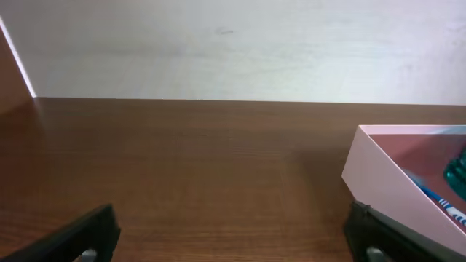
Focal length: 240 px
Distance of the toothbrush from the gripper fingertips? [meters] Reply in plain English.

The fingertips are 0.350m from the toothbrush.

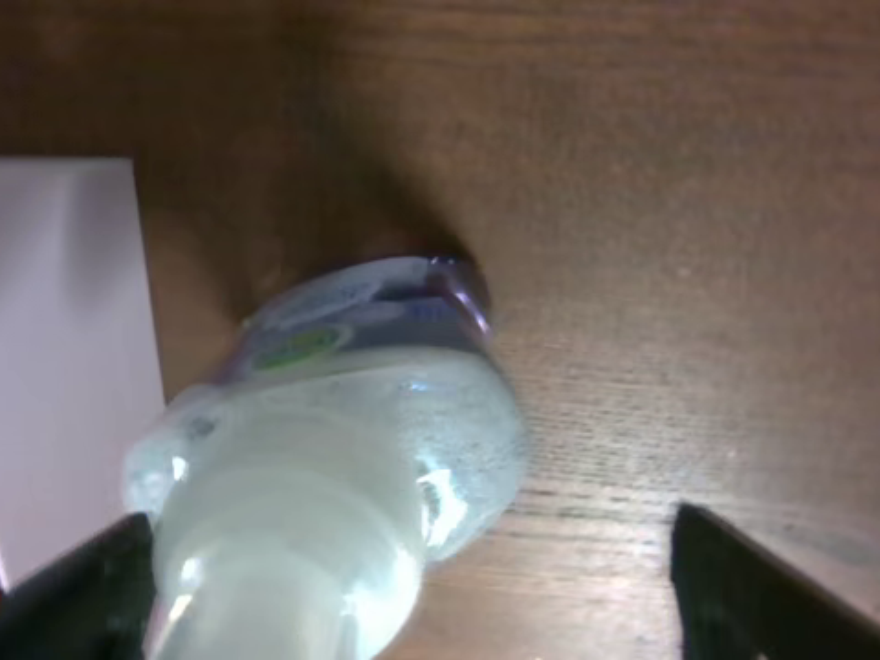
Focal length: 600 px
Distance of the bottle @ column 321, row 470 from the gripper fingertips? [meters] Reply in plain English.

The fingertips are 0.020m from the bottle @ column 321, row 470.

